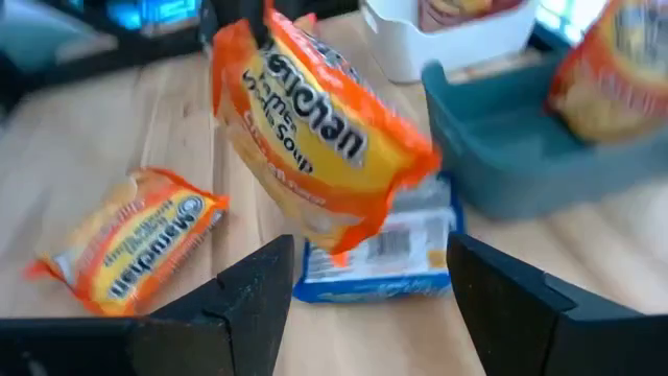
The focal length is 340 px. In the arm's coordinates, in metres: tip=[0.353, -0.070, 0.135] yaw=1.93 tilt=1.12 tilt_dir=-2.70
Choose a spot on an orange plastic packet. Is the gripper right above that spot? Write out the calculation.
Orange plastic packet: at (133, 240)
Where the gripper would land: (393, 371)
Error right in the image ≈ -0.199 m
Error up in the image ≈ 0.093 m
Image right, in the arm's axes = (cos(yaw), sin(yaw)) = (cos(1.93), sin(1.93)) = (-0.352, 0.936)
Image up, in the arm's axes = (-sin(yaw), cos(yaw)) = (-0.936, -0.352)
Move = error right * image right + error up * image up = -0.199 * (-0.352, 0.936) + 0.093 * (-0.936, -0.352) = (-0.017, -0.219) m
Goal = tip + move = (0.353, -0.070) + (-0.017, -0.219) = (0.336, -0.289) m
Length of the move = sqrt((-0.017)^2 + (-0.219)^2) = 0.220 m
Lined up (within 0.02 m)? 0.220 >= 0.02, so no
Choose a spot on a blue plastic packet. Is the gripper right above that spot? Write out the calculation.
Blue plastic packet: at (395, 267)
Where the gripper would land: (393, 371)
Error right in the image ≈ 0.008 m
Error up in the image ≈ 0.055 m
Image right, in the arm's axes = (cos(yaw), sin(yaw)) = (cos(1.93), sin(1.93)) = (-0.352, 0.936)
Image up, in the arm's axes = (-sin(yaw), cos(yaw)) = (-0.936, -0.352)
Move = error right * image right + error up * image up = 0.008 * (-0.352, 0.936) + 0.055 * (-0.936, -0.352) = (-0.054, -0.012) m
Goal = tip + move = (0.353, -0.070) + (-0.054, -0.012) = (0.299, -0.082) m
Length of the move = sqrt((-0.054)^2 + (-0.012)^2) = 0.055 m
Lined up (within 0.02 m)? 0.055 >= 0.02, so no
